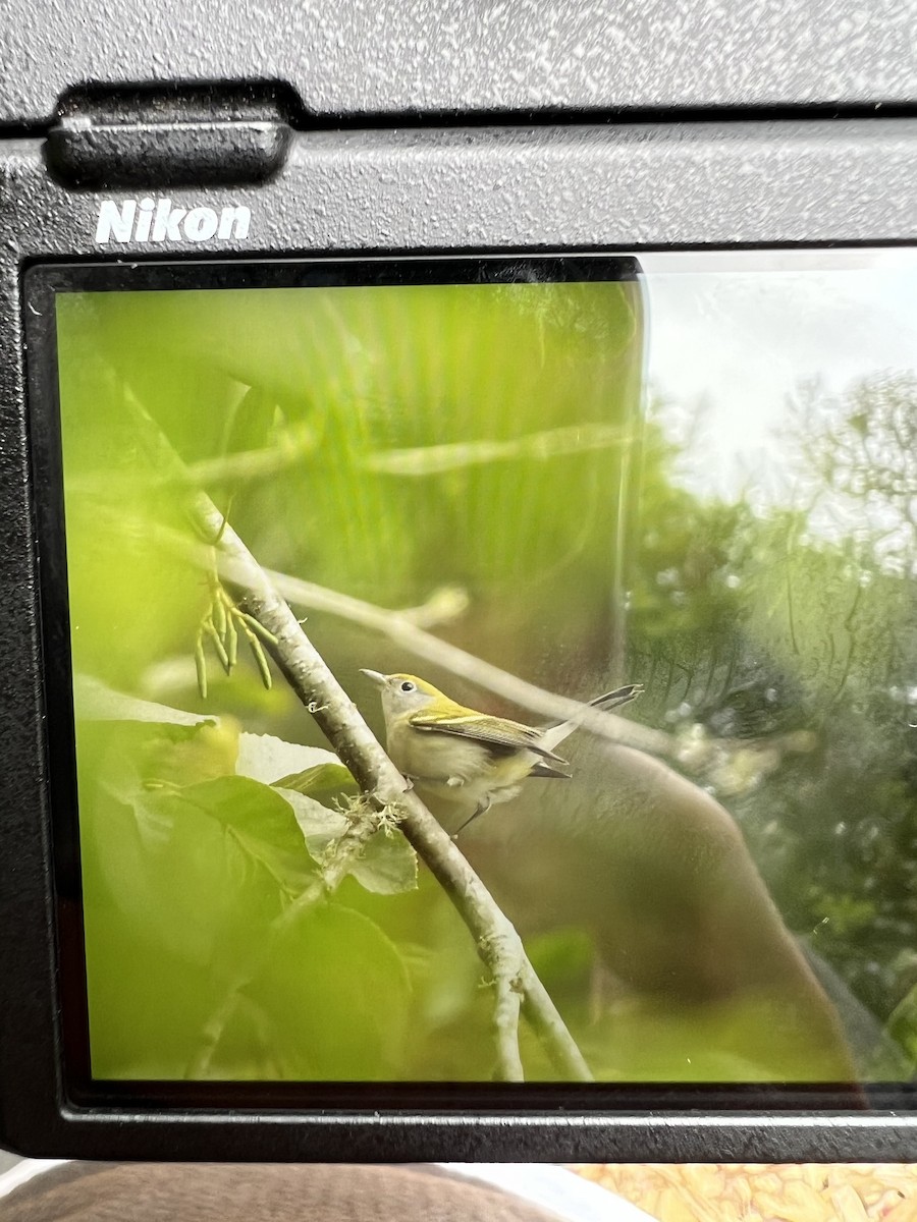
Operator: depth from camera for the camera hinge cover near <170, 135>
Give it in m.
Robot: Approx. 0.049 m
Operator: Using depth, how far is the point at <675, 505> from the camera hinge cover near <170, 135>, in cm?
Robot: Approx. 3.5 cm
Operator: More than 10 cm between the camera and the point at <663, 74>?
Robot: No
